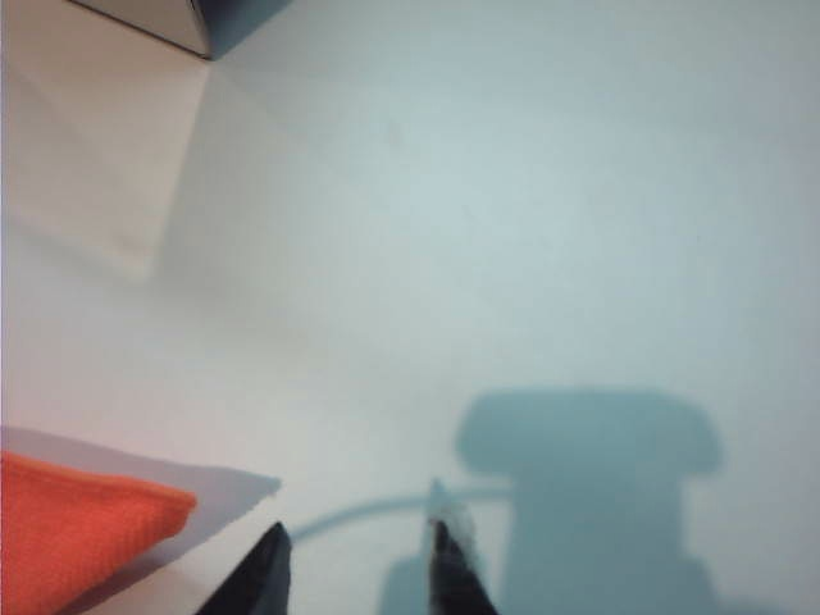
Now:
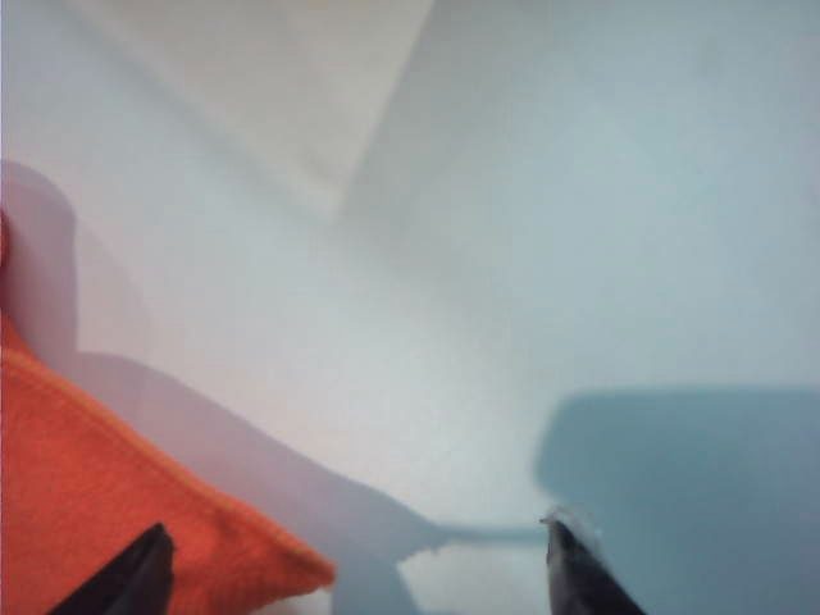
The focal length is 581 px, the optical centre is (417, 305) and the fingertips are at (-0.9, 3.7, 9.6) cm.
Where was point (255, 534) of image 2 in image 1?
[135, 494]
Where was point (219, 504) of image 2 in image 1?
[105, 483]
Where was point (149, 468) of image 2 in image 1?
[43, 478]
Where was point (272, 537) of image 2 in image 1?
[147, 490]
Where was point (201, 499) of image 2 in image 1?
[89, 484]
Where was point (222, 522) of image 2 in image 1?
[108, 494]
